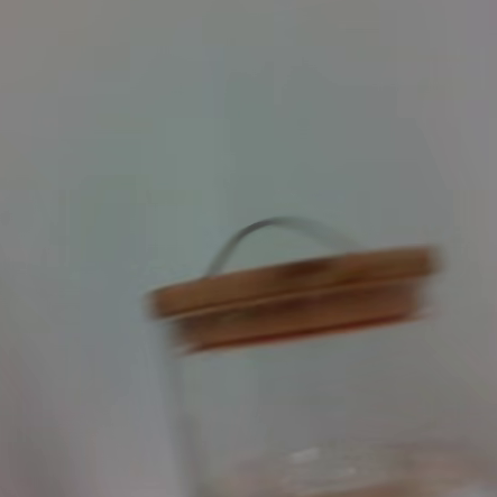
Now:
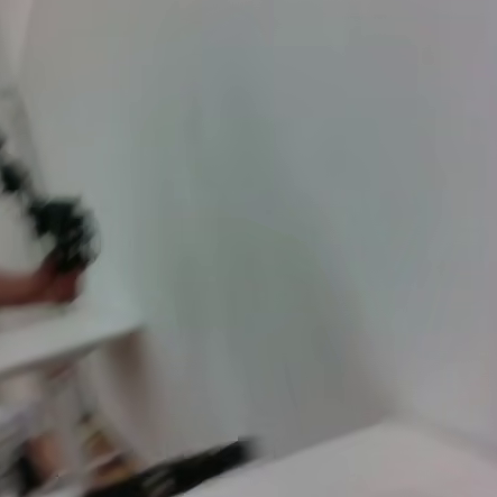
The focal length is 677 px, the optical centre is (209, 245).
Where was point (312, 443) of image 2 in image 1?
out of view
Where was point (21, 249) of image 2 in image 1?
out of view
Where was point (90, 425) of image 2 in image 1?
out of view
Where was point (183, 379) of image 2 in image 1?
out of view
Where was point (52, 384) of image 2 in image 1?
out of view
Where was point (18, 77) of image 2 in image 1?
out of view
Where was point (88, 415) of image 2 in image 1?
out of view
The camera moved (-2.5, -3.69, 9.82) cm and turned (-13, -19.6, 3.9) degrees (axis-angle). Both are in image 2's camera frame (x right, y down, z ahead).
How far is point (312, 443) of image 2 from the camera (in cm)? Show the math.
In image 1: out of view, so can't triangulate
Depth ≈ 116.9 cm
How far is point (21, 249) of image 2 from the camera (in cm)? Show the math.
In image 1: out of view, so can't triangulate
Depth ≈ 303.2 cm
